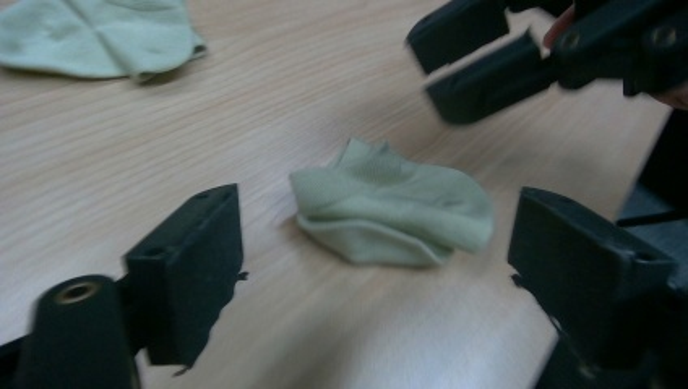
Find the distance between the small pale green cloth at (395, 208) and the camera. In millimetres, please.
About 160 millimetres.
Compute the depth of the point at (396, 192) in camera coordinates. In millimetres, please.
About 175 millimetres.
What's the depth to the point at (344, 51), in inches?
About 10.3 inches.
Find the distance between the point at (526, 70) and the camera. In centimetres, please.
About 12.1 centimetres.
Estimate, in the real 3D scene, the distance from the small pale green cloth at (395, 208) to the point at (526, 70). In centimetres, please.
About 7.4 centimetres.
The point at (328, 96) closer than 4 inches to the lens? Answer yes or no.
No.
